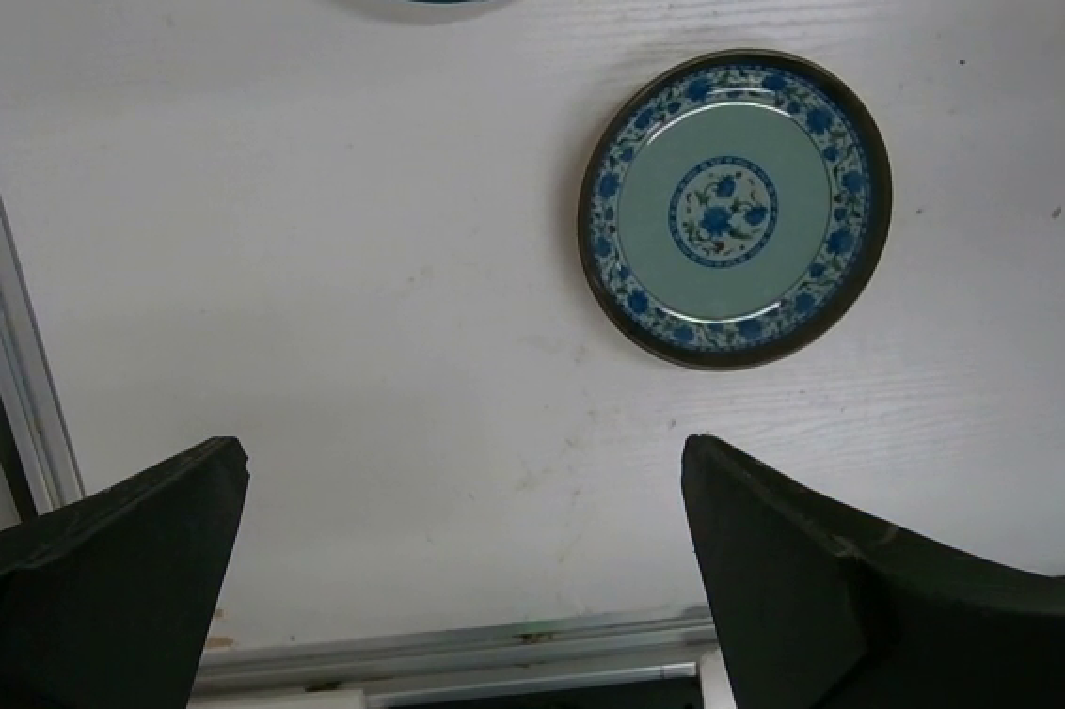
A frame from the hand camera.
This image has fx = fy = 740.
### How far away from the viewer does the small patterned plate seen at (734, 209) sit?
The z-distance from the camera to the small patterned plate seen at (734, 209) is 14.2 inches.

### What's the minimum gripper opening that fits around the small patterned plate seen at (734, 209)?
Side to side, the width of the small patterned plate seen at (734, 209) is about 5.9 inches.

